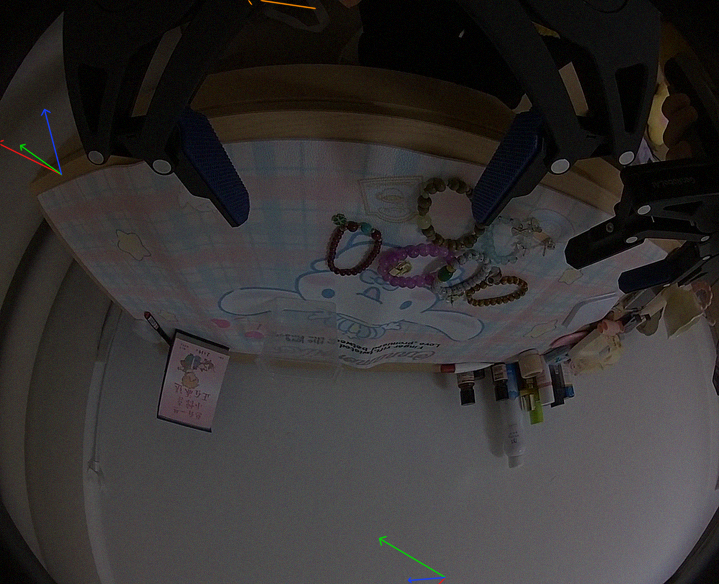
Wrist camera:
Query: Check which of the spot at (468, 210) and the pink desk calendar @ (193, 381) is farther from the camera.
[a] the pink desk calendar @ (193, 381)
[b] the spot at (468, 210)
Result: a
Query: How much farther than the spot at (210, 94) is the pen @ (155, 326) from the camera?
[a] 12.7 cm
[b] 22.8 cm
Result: b
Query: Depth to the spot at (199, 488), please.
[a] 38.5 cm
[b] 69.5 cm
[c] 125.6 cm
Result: a
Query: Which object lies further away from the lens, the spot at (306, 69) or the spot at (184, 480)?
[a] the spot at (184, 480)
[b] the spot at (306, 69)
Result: a
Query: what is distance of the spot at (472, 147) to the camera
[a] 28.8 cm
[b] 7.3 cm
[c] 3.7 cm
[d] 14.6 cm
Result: d
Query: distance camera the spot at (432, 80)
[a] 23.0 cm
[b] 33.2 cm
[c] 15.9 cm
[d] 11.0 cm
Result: c
